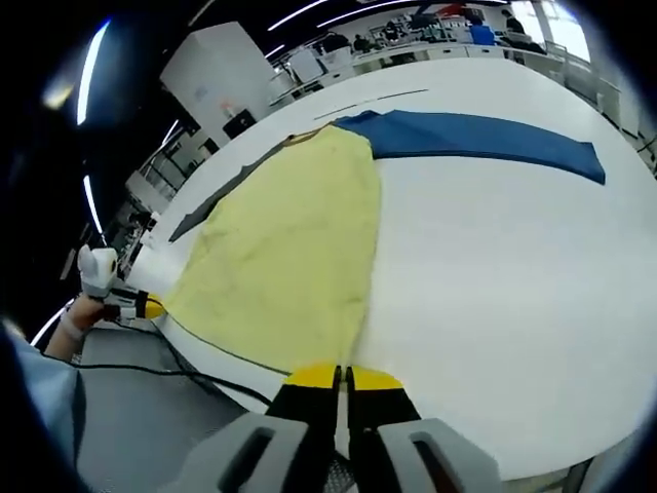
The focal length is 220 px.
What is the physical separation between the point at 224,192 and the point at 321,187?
1.104 ft

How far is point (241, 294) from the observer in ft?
0.645

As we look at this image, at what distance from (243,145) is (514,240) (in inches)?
34.98

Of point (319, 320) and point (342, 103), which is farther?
point (342, 103)

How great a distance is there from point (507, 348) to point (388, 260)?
0.096 m

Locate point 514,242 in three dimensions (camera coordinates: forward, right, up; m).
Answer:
(0.107, 0.115, 0.012)

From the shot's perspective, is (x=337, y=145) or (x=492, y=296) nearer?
(x=492, y=296)

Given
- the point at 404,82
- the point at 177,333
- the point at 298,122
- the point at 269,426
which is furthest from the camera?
the point at 298,122

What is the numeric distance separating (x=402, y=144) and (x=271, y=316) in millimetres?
232

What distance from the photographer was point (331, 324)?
140 millimetres

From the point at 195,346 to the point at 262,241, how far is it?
0.149 m

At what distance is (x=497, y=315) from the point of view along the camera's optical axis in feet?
0.303

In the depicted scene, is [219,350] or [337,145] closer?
[219,350]

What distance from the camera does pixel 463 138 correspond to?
0.617 ft

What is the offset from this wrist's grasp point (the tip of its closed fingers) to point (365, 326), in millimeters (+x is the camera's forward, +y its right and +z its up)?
(0, 5, 16)

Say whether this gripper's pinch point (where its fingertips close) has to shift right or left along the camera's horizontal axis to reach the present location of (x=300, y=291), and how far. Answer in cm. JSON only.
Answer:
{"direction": "left", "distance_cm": 4.2}

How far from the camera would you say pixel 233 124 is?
205.1 cm

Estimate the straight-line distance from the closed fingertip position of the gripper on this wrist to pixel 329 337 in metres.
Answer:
0.020

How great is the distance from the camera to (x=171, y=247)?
0.474 metres

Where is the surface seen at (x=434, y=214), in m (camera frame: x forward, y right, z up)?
(0.150, 0.072, 0.036)

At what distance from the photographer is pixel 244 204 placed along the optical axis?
306mm

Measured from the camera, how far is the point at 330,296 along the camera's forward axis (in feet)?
0.499

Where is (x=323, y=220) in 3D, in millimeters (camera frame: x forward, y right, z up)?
(199, -14, 39)

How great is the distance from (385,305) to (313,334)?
0.172 feet

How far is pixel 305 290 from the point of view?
0.164 m

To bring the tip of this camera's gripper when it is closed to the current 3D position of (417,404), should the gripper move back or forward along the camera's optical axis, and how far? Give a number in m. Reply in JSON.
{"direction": "back", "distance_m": 0.037}

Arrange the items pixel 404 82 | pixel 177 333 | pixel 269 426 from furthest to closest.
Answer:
pixel 404 82 → pixel 177 333 → pixel 269 426
